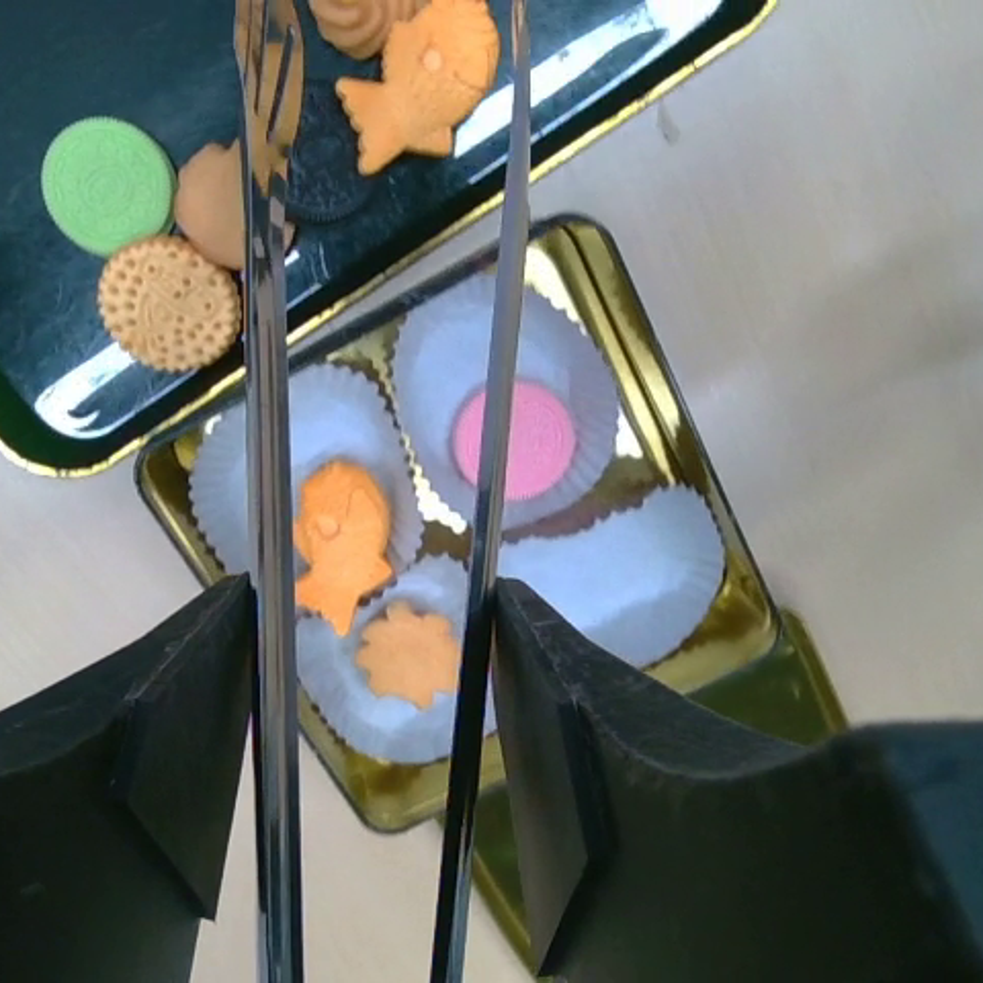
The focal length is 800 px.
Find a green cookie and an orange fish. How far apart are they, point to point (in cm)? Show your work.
Green cookie: at (105, 175), depth: about 26.8 cm
Orange fish: at (443, 52), depth: about 25.0 cm
Gap in the image plane: about 11.7 cm
Depth gap = 26.8 - 25.0 = 1.8 cm
Total distance = sqrt(gap in the image plane^2 + depth gap^2) = sqrt(11.7^2 + 1.8^2) = 11.8 cm
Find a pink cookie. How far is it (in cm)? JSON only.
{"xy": [543, 435], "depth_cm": 29.6}
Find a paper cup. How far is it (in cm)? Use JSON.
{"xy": [633, 582], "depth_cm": 31.6}
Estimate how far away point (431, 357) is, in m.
0.293
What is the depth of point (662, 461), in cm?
28.9
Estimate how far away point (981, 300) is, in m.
0.301
